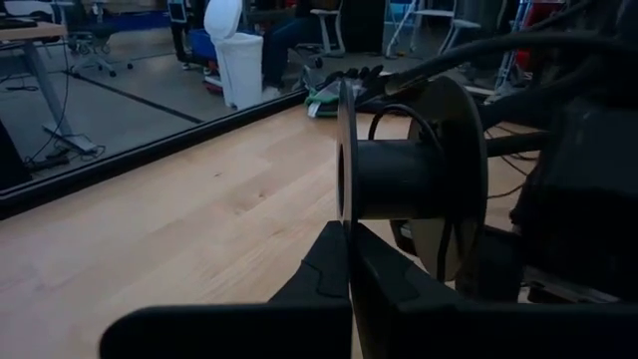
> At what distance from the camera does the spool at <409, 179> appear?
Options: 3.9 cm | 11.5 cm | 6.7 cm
11.5 cm
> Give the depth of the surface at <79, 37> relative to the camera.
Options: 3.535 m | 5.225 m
3.535 m
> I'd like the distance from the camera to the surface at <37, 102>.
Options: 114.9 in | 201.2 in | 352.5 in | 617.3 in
114.9 in
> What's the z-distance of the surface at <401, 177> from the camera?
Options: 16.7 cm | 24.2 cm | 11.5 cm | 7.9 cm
11.5 cm
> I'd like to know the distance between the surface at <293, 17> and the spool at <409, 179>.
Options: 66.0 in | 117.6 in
117.6 in
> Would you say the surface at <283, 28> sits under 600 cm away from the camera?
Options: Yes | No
Yes
